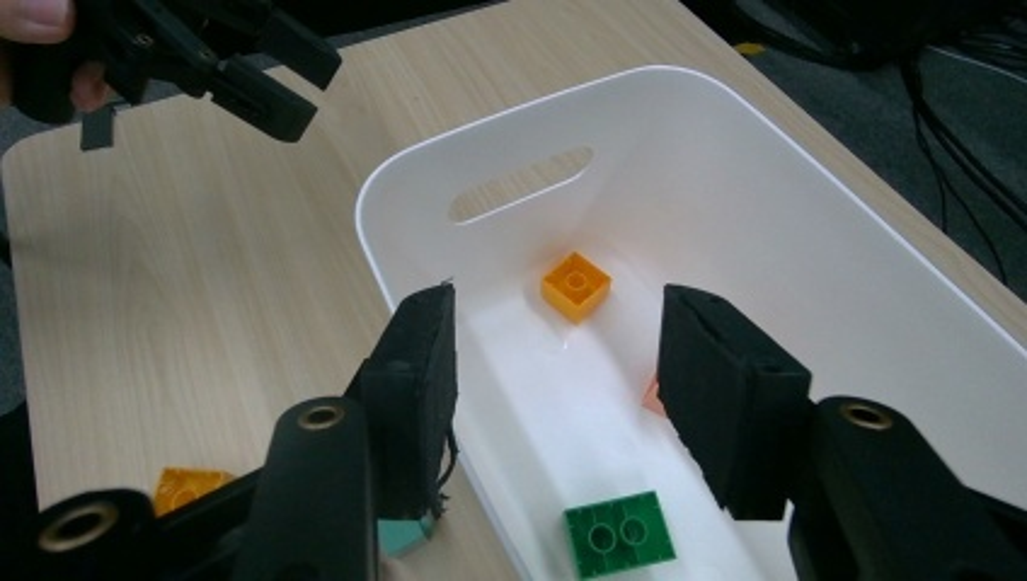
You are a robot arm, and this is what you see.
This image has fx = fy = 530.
What distance separates the orange brick at x=575, y=284 from the camera?
A) 71.0 centimetres
B) 33.4 centimetres

B

What distance separates the green brick at x=618, y=528 from the camera?
A) 25.6 centimetres
B) 15.0 centimetres

A

What distance separates the bin at x=752, y=158 from the camera?
A) 99.9 centimetres
B) 11.8 centimetres
C) 49.1 centimetres
D) 24.1 centimetres

D

How wide is the orange brick at x=575, y=284, so I know how far to open the claw?
A) 3.6 centimetres
B) 1.7 centimetres

A

